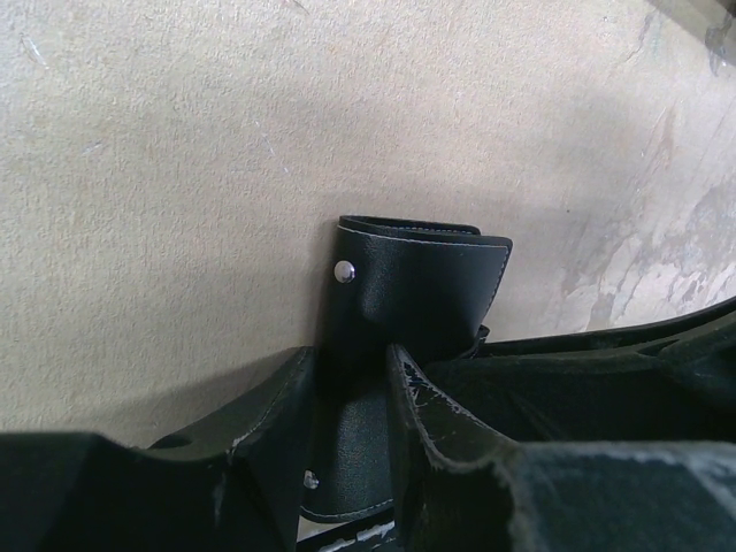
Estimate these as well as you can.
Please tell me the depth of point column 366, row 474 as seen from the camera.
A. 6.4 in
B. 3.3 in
A
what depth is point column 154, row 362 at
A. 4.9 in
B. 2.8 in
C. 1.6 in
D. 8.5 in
A
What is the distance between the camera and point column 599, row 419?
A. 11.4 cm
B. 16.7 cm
A
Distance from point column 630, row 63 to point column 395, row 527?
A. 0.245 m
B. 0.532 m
A
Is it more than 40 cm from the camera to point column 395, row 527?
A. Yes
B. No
B
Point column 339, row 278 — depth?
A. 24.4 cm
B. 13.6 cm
B
